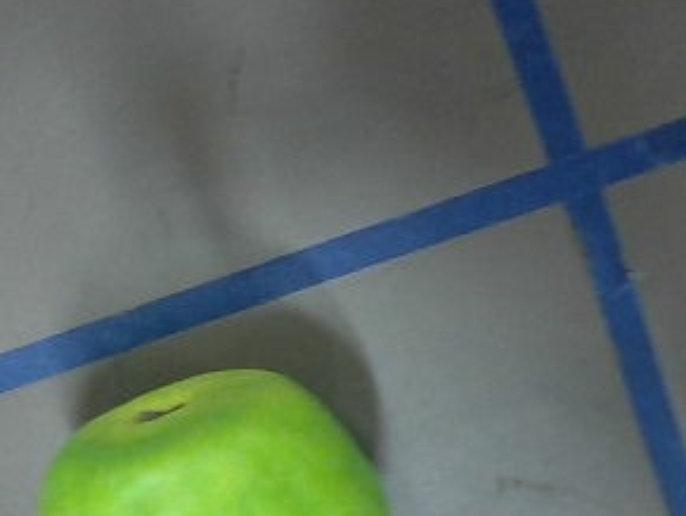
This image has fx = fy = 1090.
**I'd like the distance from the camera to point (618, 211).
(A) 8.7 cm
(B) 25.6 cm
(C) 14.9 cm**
B

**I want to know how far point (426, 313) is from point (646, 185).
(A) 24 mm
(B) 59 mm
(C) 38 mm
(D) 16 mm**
B

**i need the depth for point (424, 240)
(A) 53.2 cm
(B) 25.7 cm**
B

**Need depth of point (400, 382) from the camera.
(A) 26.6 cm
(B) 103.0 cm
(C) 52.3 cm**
A

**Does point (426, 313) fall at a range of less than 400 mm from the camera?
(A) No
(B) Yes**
B

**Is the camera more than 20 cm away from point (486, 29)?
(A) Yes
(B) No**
A

